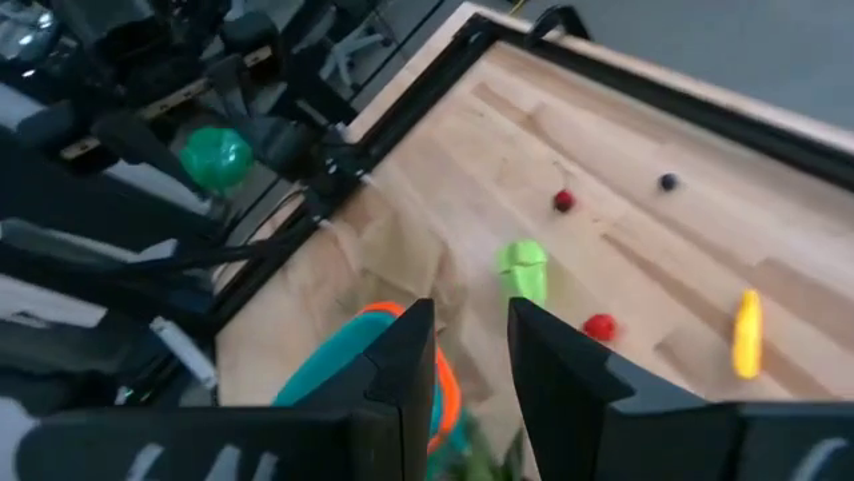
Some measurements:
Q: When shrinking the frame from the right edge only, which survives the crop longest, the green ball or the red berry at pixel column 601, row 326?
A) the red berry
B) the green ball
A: B
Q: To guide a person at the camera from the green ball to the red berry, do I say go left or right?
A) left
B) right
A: B
